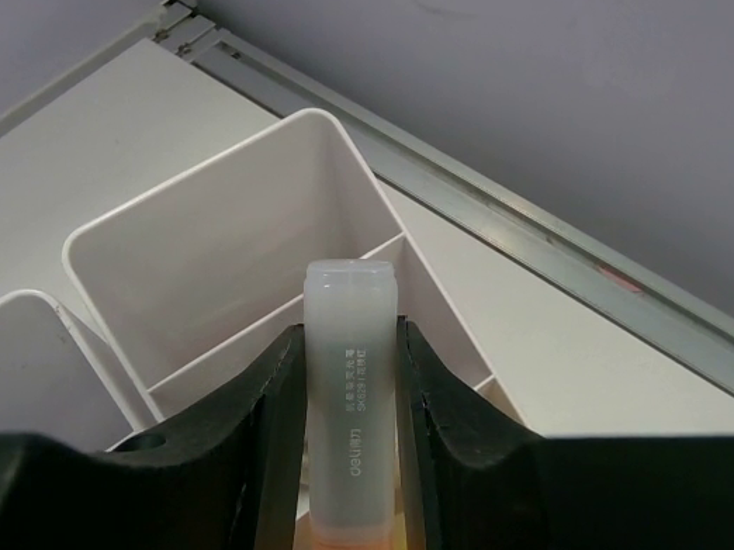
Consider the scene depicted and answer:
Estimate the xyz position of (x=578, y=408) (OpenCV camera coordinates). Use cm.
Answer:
(10.0, 6.3, 26.2)

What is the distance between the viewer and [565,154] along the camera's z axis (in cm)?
31.4

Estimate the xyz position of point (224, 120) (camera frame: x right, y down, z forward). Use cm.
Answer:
(-9.5, -10.4, 37.1)

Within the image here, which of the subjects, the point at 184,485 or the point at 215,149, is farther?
the point at 215,149

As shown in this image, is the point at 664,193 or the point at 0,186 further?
the point at 0,186

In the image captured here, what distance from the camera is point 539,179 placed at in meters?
0.342

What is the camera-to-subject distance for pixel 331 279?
0.137 meters

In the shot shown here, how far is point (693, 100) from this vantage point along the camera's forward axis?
0.795ft

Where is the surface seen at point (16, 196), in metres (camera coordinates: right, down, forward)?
(-0.223, -0.050, 0.350)

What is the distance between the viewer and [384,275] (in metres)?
0.138

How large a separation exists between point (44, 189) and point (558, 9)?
1.046 ft

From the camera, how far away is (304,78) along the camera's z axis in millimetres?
411

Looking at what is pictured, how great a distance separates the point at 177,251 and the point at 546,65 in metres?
0.208

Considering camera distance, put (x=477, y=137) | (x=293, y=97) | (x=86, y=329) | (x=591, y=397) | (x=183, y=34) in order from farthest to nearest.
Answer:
1. (x=183, y=34)
2. (x=293, y=97)
3. (x=477, y=137)
4. (x=591, y=397)
5. (x=86, y=329)

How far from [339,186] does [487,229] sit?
0.499 feet

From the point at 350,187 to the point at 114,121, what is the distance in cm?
25.7

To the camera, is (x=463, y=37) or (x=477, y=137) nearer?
(x=463, y=37)

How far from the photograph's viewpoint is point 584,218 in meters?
0.336

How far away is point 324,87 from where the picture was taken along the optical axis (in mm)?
404

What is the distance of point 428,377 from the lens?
0.345 ft

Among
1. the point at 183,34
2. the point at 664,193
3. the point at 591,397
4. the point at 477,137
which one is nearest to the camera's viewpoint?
the point at 591,397

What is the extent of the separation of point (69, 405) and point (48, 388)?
1.0cm

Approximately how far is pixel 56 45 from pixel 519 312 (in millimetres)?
388
